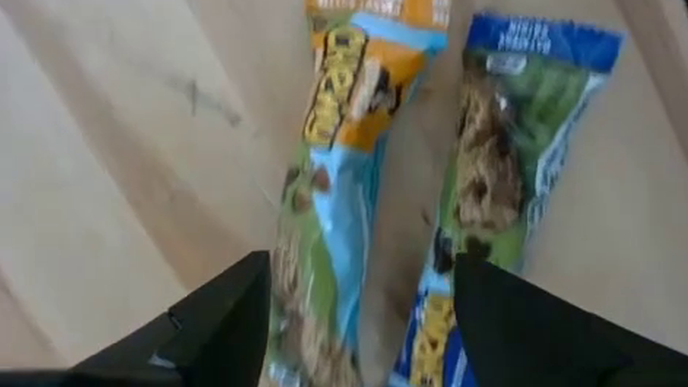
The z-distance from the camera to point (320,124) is 12cm.
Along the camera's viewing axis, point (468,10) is 15cm out.
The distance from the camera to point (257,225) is 15cm.
